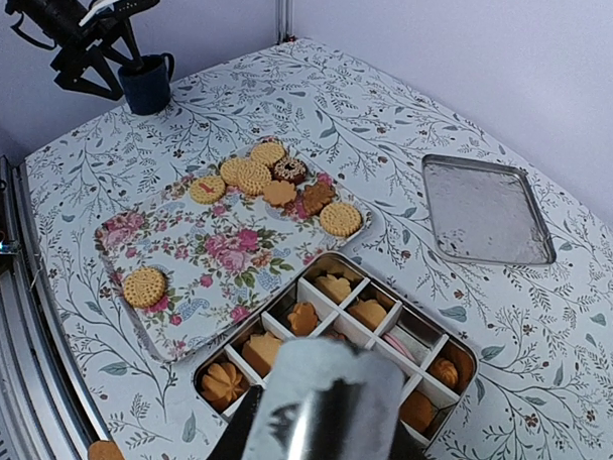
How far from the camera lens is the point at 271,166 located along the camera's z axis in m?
0.458

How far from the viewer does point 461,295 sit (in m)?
0.357

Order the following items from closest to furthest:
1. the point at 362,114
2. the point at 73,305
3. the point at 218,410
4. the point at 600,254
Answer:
the point at 218,410 → the point at 73,305 → the point at 600,254 → the point at 362,114

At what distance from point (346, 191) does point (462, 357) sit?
239 millimetres

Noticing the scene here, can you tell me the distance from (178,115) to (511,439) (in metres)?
0.660

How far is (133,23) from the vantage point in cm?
54.0

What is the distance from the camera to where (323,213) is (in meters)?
0.405

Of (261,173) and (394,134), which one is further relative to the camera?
(394,134)

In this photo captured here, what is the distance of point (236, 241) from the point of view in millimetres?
389

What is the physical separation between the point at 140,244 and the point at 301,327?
224 mm

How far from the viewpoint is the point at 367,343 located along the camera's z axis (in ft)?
0.916

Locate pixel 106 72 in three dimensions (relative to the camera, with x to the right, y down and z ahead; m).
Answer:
(-0.235, -0.183, 0.326)

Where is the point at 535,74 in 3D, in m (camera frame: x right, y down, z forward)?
(0.370, -0.250, 0.429)

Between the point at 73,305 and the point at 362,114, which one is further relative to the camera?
the point at 362,114

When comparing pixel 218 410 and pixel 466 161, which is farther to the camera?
pixel 466 161

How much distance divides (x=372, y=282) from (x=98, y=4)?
1.460 ft

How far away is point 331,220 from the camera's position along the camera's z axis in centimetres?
39.9

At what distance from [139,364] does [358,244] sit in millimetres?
273

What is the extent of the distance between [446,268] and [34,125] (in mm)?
763

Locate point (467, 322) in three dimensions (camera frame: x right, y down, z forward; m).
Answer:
(0.174, 0.101, 0.336)

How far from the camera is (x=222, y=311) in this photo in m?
0.337

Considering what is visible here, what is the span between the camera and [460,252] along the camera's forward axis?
38.8 cm

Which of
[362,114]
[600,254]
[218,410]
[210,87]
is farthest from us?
[210,87]
